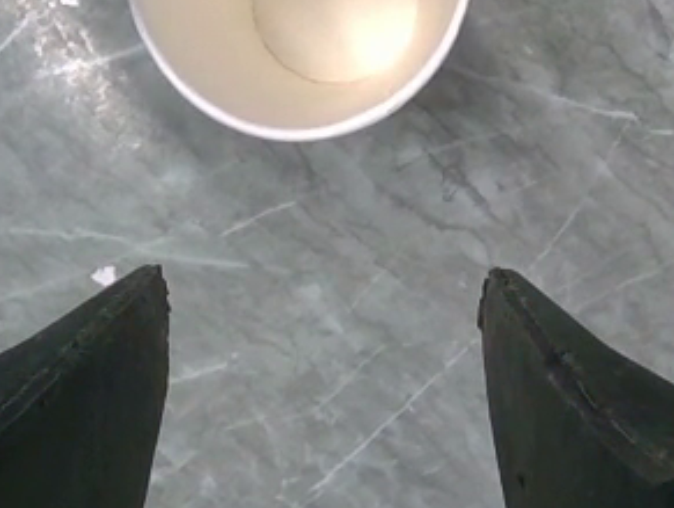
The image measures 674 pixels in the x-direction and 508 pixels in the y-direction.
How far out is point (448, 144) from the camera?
1.103ft

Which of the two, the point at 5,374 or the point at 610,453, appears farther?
the point at 5,374

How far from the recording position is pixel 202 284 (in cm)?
35.5

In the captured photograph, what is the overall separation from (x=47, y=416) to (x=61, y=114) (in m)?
0.27

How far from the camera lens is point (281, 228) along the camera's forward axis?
1.142ft

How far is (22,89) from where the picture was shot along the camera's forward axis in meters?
0.35

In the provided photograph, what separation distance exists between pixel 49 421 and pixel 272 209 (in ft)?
0.83

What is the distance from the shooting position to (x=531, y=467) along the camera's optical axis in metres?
0.11

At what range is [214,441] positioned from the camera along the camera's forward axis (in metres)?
0.37

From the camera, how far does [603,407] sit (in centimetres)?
8.9

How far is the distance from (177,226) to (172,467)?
3.81 inches

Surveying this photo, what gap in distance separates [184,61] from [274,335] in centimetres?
14.4

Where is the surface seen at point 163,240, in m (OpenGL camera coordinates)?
(-0.067, 0.006, -0.353)

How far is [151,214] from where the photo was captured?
0.35 metres

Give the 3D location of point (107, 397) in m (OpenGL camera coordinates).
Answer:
(-0.029, -0.018, -0.116)

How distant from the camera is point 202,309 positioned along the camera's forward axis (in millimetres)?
357

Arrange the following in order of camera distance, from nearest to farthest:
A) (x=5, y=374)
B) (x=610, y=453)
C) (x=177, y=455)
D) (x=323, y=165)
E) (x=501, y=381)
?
(x=610, y=453) → (x=5, y=374) → (x=501, y=381) → (x=323, y=165) → (x=177, y=455)

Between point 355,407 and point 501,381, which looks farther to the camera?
point 355,407

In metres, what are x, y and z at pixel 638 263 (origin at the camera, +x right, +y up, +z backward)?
(0.112, -0.003, -0.338)

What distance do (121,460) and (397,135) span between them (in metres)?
0.23

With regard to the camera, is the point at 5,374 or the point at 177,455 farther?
the point at 177,455

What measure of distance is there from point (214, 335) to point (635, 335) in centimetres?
16.0

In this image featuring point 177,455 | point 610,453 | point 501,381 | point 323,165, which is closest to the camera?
point 610,453
